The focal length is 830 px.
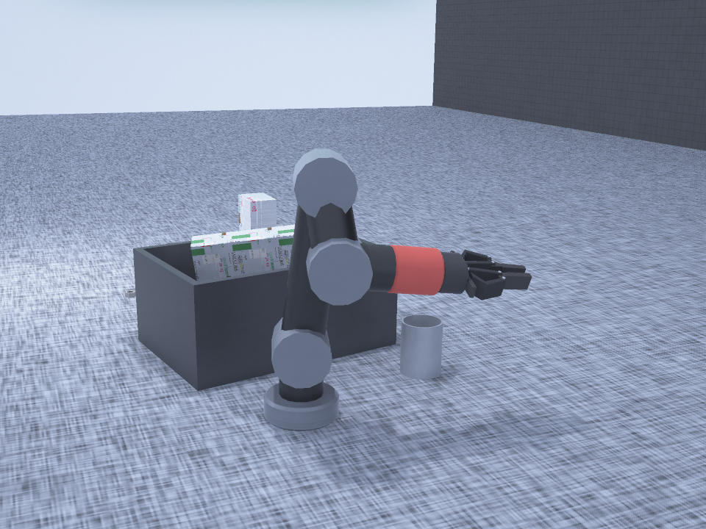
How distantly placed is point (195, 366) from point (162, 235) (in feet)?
3.452

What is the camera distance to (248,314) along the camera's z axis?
50.98 inches

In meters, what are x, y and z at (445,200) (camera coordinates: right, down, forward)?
(0.310, -0.214, 2.785)

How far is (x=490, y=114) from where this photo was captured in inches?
232.26

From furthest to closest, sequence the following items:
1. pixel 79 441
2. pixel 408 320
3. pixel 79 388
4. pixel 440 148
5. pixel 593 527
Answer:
pixel 440 148 > pixel 408 320 > pixel 79 388 > pixel 79 441 > pixel 593 527

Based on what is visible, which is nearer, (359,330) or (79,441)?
(79,441)

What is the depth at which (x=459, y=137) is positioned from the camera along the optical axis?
455.0 centimetres

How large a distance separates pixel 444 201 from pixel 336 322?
1450 mm

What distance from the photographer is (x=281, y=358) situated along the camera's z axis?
112.5cm

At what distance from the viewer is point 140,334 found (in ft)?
4.827

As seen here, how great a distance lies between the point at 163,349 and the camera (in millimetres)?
1379

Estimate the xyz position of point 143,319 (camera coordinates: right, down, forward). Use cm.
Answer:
(-36.6, 9.7, 144.7)

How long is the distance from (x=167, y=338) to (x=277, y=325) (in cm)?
25.7

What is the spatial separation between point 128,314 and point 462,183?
177.6 centimetres

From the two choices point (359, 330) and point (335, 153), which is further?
point (359, 330)

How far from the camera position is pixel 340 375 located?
4.396ft

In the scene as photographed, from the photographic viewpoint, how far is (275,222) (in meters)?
1.860

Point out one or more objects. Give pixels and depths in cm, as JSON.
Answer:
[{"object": "box", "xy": [241, 252], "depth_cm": 138.2}]
